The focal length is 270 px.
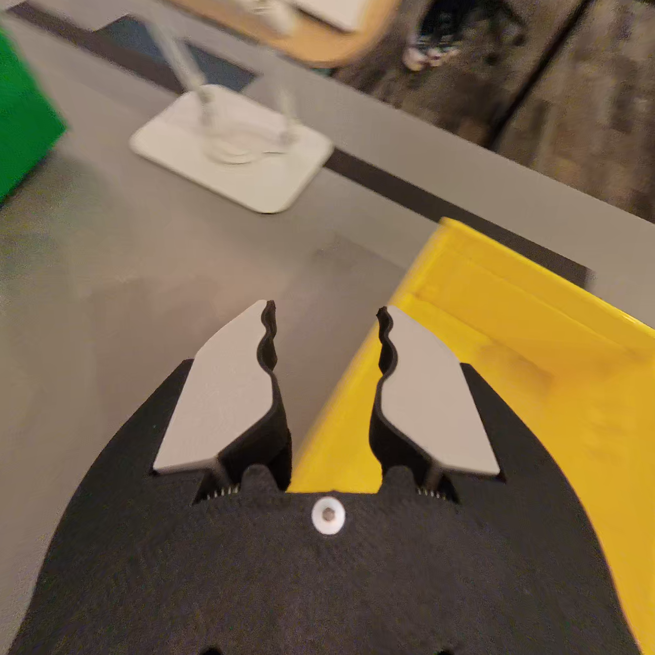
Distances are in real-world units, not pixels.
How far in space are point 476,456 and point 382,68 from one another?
7.555ft

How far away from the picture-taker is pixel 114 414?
0.812ft

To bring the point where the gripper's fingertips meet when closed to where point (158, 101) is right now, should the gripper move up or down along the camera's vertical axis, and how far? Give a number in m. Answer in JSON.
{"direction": "up", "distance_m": 0.314}

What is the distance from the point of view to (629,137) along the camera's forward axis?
173.0 cm

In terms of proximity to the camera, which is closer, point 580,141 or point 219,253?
point 219,253

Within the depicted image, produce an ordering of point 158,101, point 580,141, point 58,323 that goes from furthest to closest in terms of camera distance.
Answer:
point 580,141 > point 158,101 > point 58,323

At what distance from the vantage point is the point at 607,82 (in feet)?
6.359

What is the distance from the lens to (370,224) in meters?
0.359

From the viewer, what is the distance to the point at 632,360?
0.783 feet

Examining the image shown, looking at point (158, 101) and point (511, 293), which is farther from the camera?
point (158, 101)

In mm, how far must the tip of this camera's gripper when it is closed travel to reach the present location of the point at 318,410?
155

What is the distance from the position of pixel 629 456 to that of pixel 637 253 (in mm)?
355

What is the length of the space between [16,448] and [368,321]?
33.4 centimetres

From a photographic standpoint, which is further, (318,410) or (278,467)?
(318,410)

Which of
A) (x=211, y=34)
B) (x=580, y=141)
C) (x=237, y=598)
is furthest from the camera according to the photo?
(x=580, y=141)

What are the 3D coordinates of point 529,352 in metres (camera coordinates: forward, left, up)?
(0.301, -0.221, -0.027)

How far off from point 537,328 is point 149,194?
18.12 inches

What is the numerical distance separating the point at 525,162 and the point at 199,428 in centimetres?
207.6

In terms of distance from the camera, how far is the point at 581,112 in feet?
5.808

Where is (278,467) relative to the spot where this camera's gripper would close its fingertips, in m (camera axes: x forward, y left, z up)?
(0.102, 0.044, -0.135)

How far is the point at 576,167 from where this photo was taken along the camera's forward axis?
156.0 cm

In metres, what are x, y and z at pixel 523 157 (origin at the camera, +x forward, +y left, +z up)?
(1.541, -1.097, 0.955)

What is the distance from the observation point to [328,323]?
0.994 ft

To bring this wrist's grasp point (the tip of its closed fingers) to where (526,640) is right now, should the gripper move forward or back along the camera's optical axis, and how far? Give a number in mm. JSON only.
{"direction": "back", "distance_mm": 106}

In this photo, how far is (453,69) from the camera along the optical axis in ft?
5.798

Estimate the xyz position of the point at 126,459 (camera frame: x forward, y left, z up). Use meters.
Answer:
(0.061, 0.045, -0.029)
